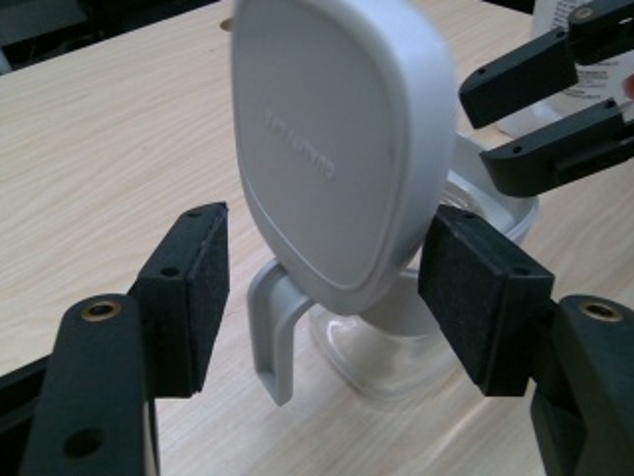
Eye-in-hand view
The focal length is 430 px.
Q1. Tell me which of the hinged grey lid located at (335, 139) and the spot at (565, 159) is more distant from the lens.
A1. the spot at (565, 159)

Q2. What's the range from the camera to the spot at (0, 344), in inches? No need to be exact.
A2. ~9 inches

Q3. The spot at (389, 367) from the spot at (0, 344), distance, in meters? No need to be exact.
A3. ~0.22 meters

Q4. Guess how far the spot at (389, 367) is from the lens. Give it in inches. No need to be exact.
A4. ~9 inches

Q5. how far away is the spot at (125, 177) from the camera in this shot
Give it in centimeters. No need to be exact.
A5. ~33 centimeters

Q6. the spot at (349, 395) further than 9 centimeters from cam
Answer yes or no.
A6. yes

